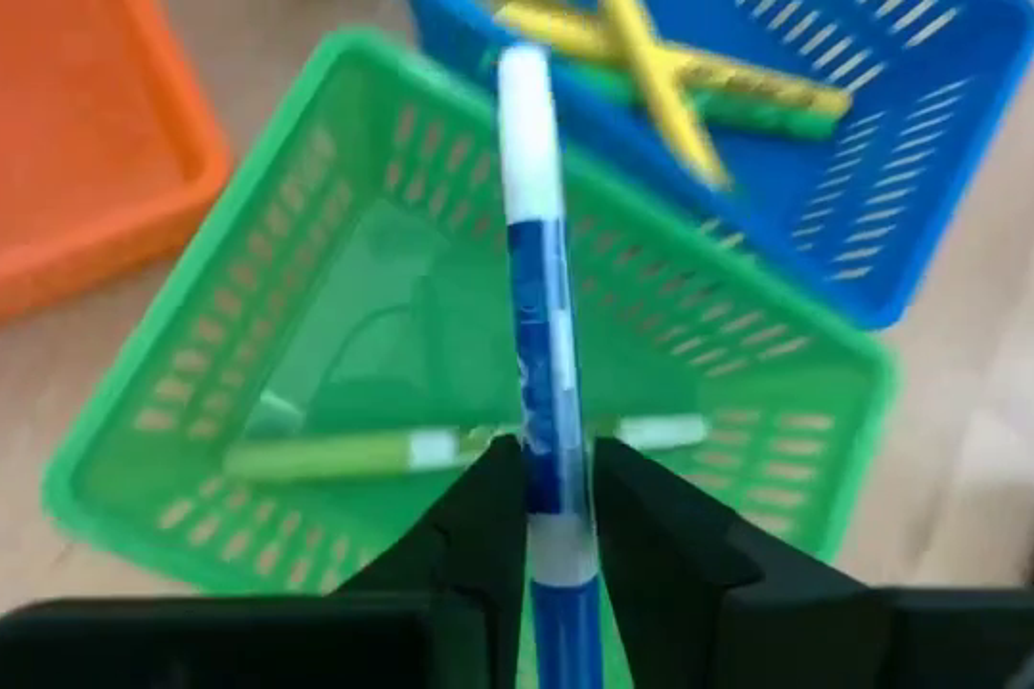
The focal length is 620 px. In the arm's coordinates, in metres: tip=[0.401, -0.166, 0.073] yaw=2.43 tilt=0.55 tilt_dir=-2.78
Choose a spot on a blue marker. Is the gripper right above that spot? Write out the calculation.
Blue marker: at (539, 345)
Where the gripper would land: (552, 459)
Offset right in the picture ≈ -0.007 m
Offset up in the picture ≈ 0.019 m
Picture right, in the arm's axes = (cos(yaw), sin(yaw)) = (cos(2.43), sin(2.43)) = (-0.757, 0.653)
Picture up, in the arm's axes = (-sin(yaw), cos(yaw)) = (-0.653, -0.757)
Move = offset right × picture right + offset up × picture up = -0.007 × (-0.757, 0.653) + 0.019 × (-0.653, -0.757) = (-0.007, -0.019) m
Target = tip + move = (0.401, -0.166) + (-0.007, -0.019) = (0.394, -0.185) m
Length of the move = √((-0.007)² + (-0.019)²) = 0.02025 m
Lined up (within 0.02 m)? 0.02025 ≥ 0.02, so no
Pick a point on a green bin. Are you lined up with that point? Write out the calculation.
Green bin: at (186, 391)
Where the gripper would land: (552, 459)
Offset right in the picture ≈ -0.068 m
Offset up in the picture ≈ 0.014 m
Picture right, in the arm's axes = (cos(yaw), sin(yaw)) = (cos(2.43), sin(2.43)) = (-0.757, 0.653)
Picture up, in the arm's axes = (-sin(yaw), cos(yaw)) = (-0.653, -0.757)
Move = offset right × picture right + offset up × picture up = -0.068 × (-0.757, 0.653) + 0.014 × (-0.653, -0.757) = (0.042, -0.055) m
Target = tip + move = (0.401, -0.166) + (0.042, -0.055) = (0.443, -0.221) m
Length of the move = √(0.042² + (-0.055)²) = 0.069 m
Lined up (within 0.02 m)? 0.069 ≥ 0.02, so no
